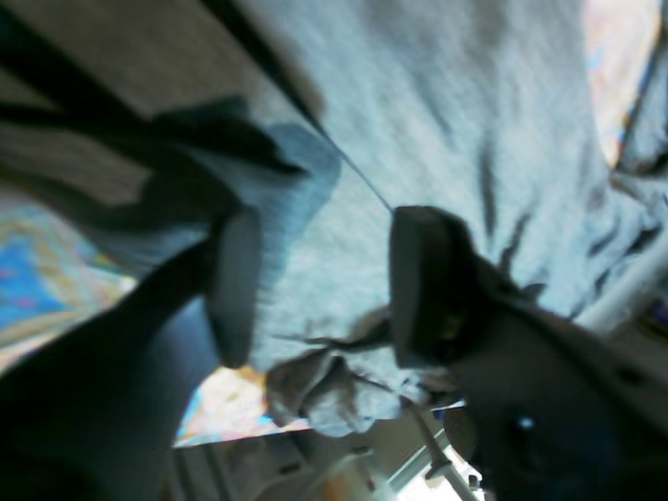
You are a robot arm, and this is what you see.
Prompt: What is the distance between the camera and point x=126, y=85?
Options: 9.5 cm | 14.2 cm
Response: 9.5 cm

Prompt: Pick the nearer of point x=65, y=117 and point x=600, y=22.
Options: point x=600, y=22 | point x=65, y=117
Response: point x=65, y=117

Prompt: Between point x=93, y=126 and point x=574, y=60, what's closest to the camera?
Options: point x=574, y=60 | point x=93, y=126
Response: point x=93, y=126

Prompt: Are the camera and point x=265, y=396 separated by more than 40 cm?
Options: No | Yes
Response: No

